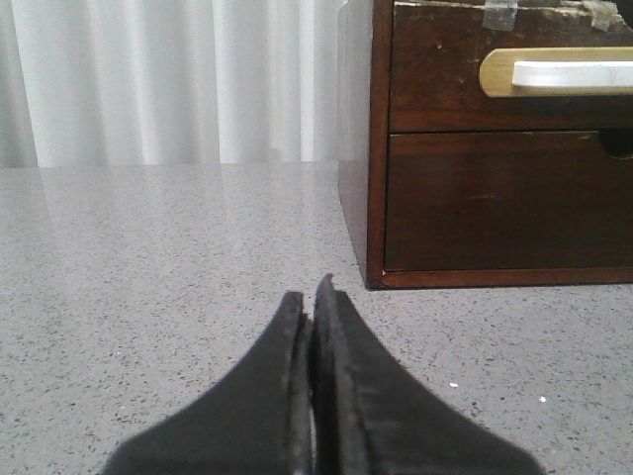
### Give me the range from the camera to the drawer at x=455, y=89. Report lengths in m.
The camera is 0.308 meters from the drawer at x=455, y=89.

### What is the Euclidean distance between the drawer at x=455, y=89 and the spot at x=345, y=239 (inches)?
7.3 inches or so.

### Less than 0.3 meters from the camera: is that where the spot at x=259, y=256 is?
no

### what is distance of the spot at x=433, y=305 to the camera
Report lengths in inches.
13.1 inches or so.

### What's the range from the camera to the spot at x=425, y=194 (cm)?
The spot at x=425, y=194 sits about 33.0 centimeters away.

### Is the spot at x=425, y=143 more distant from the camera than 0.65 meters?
no

